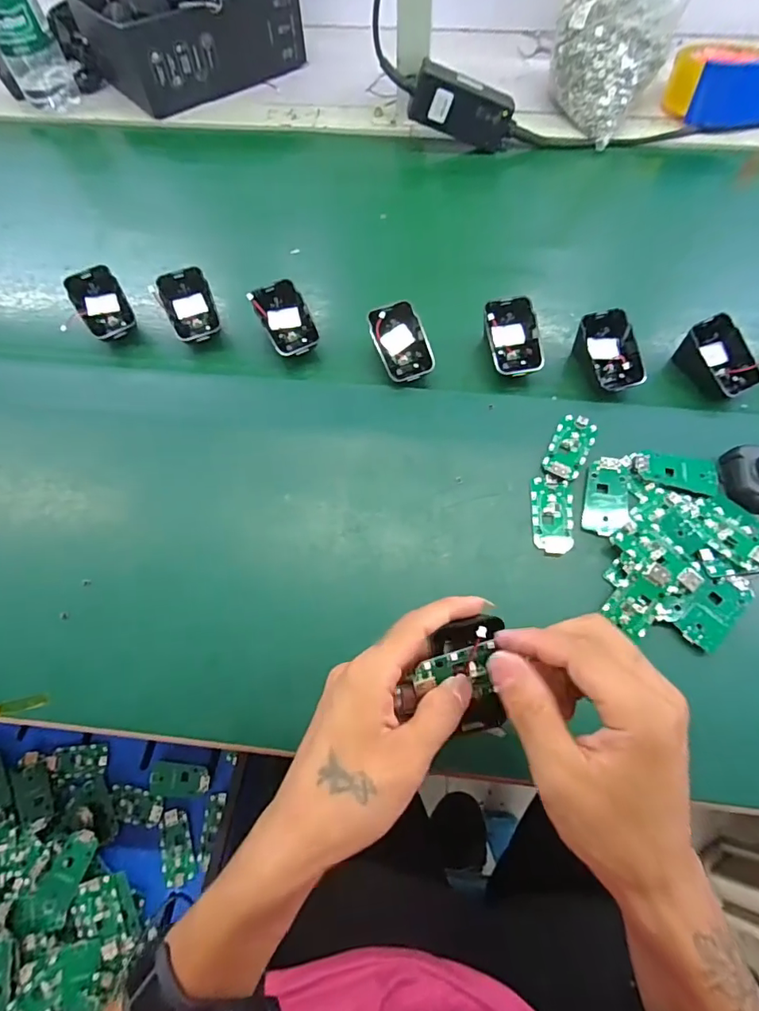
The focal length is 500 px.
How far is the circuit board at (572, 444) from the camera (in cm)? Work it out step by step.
Edges: (584, 417), (555, 479)
Actual size ~ 5.6 cm
Size in the image = sqrt((584 - 555)**2 + (479 - 417)**2) = 68 px
Distance = focal length * actual size / size in the image = 500 * 5.6 / 68 = 41.2 cm
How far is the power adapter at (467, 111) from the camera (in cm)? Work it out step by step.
Edges: (413, 89), (509, 132)
Actual size ~ 12.0 cm
Size in the image = sqrt((509 - 413)**2 + (132 - 89)**2) = 105 px
Distance = focal length * actual size / size in the image = 500 * 12.0 / 105 = 57.1 cm
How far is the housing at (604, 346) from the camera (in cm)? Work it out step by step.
Edges: (593, 312), (618, 392)
Actual size ~ 7.3 cm
Size in the image = sqrt((618 - 593)**2 + (392 - 312)**2) = 84 px
Distance = focal length * actual size / size in the image = 500 * 7.3 / 84 = 43.5 cm
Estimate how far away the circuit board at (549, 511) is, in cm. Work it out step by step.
Edges: (551, 479), (552, 556)
Actual size ~ 6.0 cm
Size in the image = sqrt((552 - 551)**2 + (556 - 479)**2) = 77 px
Distance = focal length * actual size / size in the image = 500 * 6.0 / 77 = 39.0 cm
